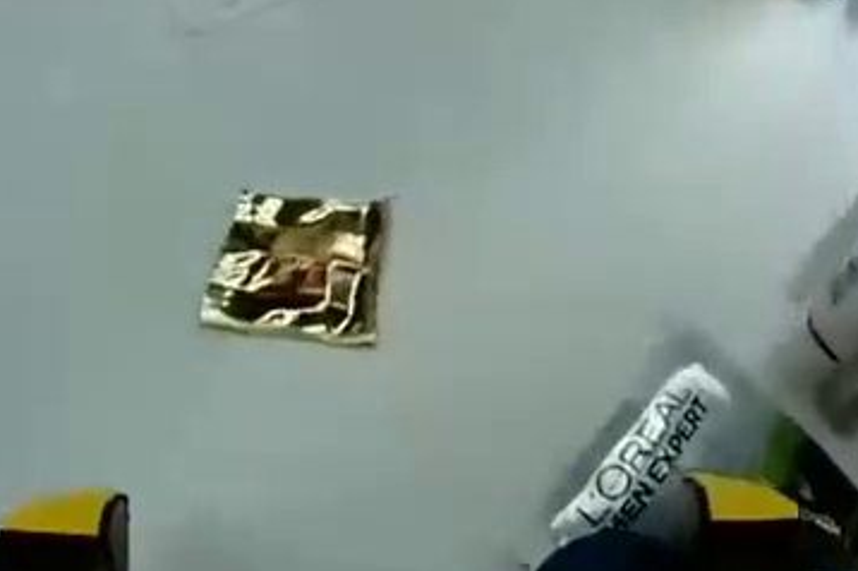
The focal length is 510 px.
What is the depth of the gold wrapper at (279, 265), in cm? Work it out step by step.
Actual size ≈ 6.4 cm
Edges: (215, 259), (378, 275)
Apparent size = √((378 - 215)² + (275 - 259)²) = 164 px
Depth = focal length · actual size / apparent size = 510 · 6.4 / 164 = 19.9 cm
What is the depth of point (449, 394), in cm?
16.5
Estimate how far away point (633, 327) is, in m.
0.18
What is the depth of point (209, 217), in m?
0.20
